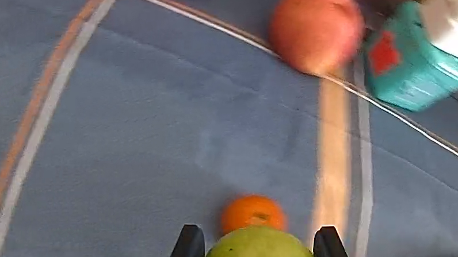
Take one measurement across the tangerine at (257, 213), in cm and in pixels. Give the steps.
Actual span ≈ 3.9 cm
Edge pixels: (220, 215), (283, 212)
Span in pixels = √((283 − 220)² + (215 − 212)²) = 63 px
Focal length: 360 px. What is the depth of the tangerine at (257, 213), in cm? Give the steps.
Distance from the camera = focal length × actual span / span in pixels = 360 × 3.9 / 63 = 22.3 cm
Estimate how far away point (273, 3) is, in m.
0.334
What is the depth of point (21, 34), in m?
0.206
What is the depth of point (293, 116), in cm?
27.8
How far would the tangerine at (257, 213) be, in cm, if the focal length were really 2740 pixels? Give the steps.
Distance from the camera = focal length × actual span / span in pixels = 2740 × 3.9 / 63 = 169.6 cm
